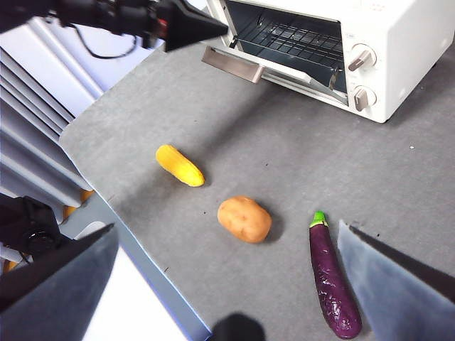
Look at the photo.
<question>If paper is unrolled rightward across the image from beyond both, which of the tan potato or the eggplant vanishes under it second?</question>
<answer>The eggplant</answer>
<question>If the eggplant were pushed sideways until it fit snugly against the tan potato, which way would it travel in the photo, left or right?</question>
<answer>Left</answer>
